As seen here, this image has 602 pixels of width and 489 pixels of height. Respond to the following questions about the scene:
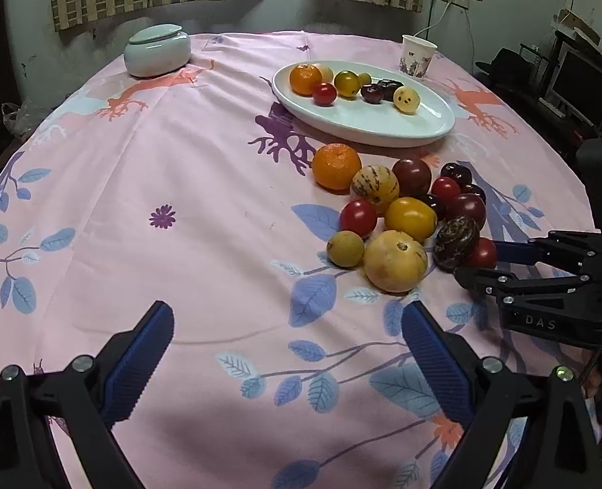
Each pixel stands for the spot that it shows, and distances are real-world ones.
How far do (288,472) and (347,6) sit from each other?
4.404 feet

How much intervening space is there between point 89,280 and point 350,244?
0.20 metres

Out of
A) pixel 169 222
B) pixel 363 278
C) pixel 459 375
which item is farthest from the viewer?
pixel 169 222

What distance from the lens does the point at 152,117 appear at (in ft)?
1.08

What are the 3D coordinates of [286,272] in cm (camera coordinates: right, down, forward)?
(-1.0, 2.0, 20.6)

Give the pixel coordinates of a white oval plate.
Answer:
(382, 127)

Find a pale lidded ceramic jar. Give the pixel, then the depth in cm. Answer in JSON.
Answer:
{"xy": [156, 50], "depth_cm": 39.5}

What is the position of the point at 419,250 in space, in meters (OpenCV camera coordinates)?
(0.081, 0.005, 0.191)

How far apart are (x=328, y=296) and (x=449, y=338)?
113 millimetres

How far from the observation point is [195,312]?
18.2 cm

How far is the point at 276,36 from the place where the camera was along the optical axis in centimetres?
58.7

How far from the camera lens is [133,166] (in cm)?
26.7

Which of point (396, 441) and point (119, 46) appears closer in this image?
point (396, 441)

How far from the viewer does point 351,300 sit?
0.20m

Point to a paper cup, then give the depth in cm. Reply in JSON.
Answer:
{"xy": [417, 56], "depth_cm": 44.2}

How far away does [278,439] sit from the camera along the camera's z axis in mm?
135

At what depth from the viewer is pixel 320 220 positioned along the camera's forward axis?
0.799ft

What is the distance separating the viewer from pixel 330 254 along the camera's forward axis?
20.7cm

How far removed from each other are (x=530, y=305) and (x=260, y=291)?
0.17 m

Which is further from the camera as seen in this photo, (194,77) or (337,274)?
(194,77)
